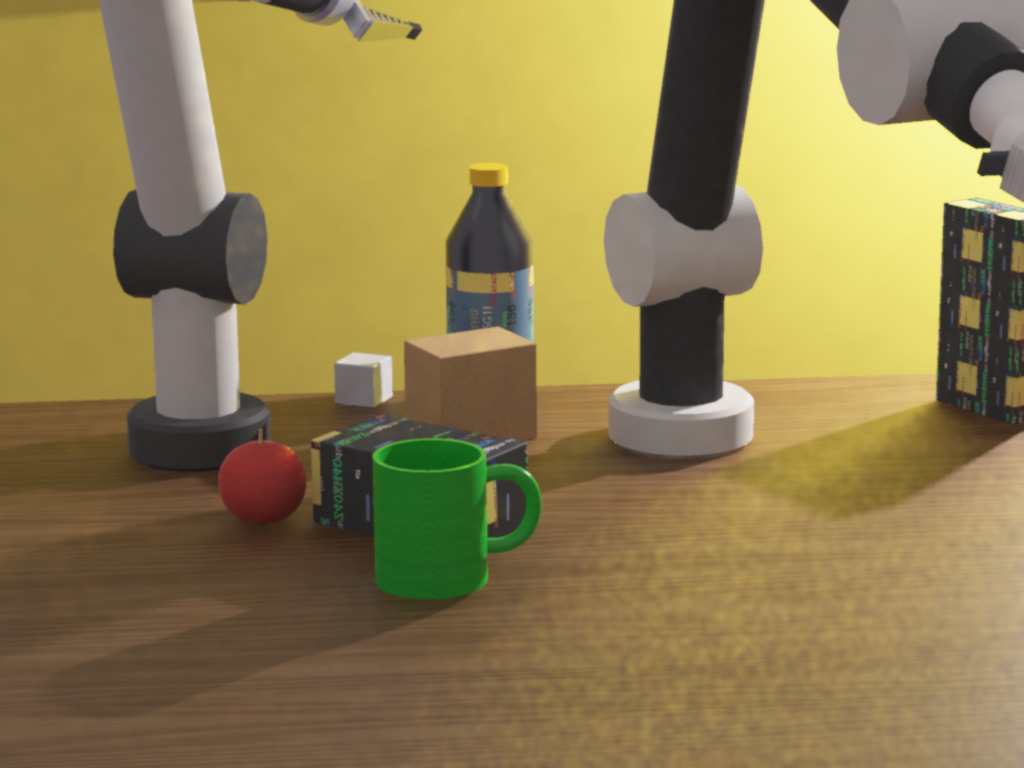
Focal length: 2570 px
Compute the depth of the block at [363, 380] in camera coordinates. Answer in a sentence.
It's roughly 2.04 m from the lens.
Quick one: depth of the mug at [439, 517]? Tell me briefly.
Around 1.61 m.
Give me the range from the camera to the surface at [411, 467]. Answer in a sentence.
That's 1.67 m.
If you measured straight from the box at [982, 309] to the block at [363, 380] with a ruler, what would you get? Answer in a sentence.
The distance is about 0.49 m.
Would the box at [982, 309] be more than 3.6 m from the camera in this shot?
no
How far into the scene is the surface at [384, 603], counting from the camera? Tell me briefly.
Roughly 1.62 m from the viewpoint.
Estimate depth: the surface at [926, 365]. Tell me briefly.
2.50 m or so.
